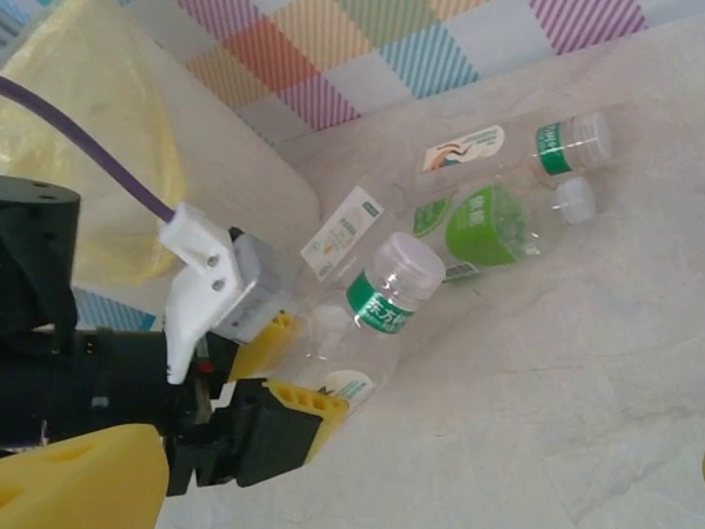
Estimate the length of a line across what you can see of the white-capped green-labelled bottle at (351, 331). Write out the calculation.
Physical size ≈ 10.3 cm
Opposite edges: (320, 391), (404, 234)
Size in pixels = sqrt((404 - 320)^2 + (391 - 234)^2) = 178 px
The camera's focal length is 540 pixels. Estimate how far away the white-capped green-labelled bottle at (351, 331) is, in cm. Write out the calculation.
Distance = focal length * physical size / size in pixels = 540 * 10.3 / 178 = 31.2 cm
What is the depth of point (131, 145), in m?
0.432
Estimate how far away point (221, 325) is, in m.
0.258
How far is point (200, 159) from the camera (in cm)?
48.9
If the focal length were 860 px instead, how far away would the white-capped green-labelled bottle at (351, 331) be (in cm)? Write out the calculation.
Distance = focal length * physical size / size in pixels = 860 * 10.3 / 178 = 49.8 cm
